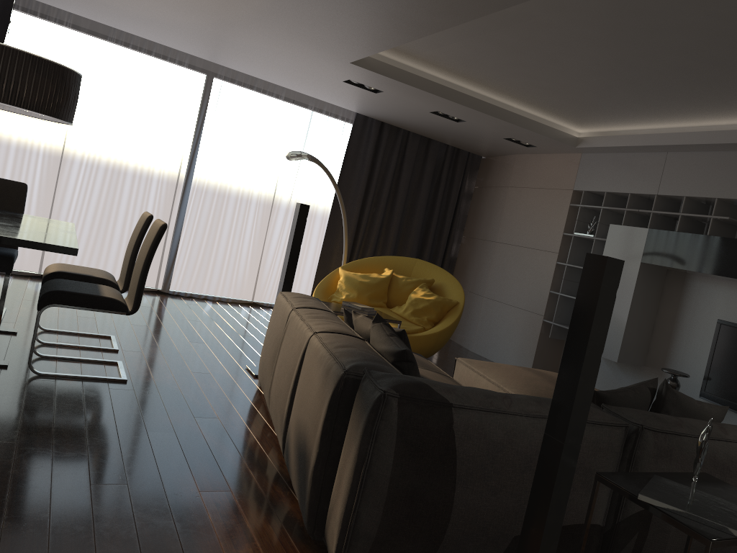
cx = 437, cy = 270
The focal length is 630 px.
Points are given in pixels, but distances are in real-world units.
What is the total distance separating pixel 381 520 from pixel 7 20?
5903mm

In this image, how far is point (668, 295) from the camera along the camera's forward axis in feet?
19.7

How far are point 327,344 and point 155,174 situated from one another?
15.9 feet

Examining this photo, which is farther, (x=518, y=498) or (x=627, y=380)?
(x=627, y=380)

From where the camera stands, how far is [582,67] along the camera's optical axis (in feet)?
15.1

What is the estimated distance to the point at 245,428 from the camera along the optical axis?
3419mm

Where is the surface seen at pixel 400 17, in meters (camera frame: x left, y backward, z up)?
(0.23, -3.88, 1.55)

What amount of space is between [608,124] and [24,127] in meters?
5.57

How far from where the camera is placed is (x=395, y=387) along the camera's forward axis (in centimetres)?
214

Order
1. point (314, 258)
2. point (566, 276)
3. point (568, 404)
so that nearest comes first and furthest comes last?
point (568, 404), point (566, 276), point (314, 258)

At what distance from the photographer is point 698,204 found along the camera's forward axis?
5.68m

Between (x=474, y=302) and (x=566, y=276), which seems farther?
(x=474, y=302)

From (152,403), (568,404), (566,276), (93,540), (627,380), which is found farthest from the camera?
(566,276)

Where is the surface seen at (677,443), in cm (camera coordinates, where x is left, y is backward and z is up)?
(-97, -256, -70)

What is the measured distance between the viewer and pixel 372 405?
211 cm

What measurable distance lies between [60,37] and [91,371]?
389cm

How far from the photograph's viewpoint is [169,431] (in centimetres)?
313

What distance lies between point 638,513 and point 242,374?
2950 mm

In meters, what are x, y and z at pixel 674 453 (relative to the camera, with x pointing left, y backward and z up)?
(-0.95, -2.54, -0.74)

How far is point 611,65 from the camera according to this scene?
14.5 ft

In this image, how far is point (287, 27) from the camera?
4.61 m

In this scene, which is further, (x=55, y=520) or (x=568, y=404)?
(x=55, y=520)

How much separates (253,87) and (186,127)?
35.7 inches
